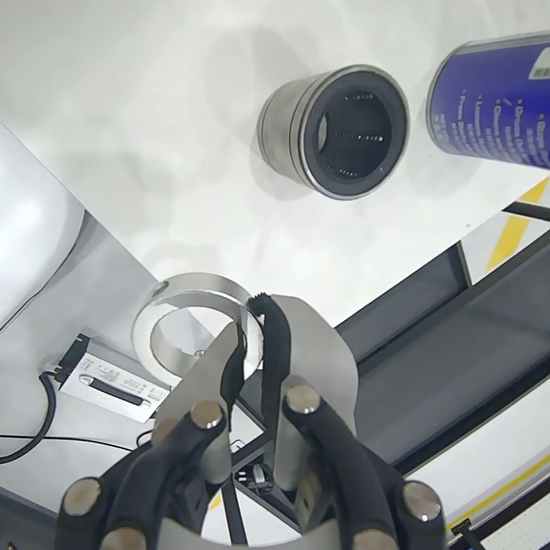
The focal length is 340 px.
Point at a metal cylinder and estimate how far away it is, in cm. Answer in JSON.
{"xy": [332, 131], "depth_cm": 19.1}
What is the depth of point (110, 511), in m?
0.066
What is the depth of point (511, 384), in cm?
74.2
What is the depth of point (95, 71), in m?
0.158
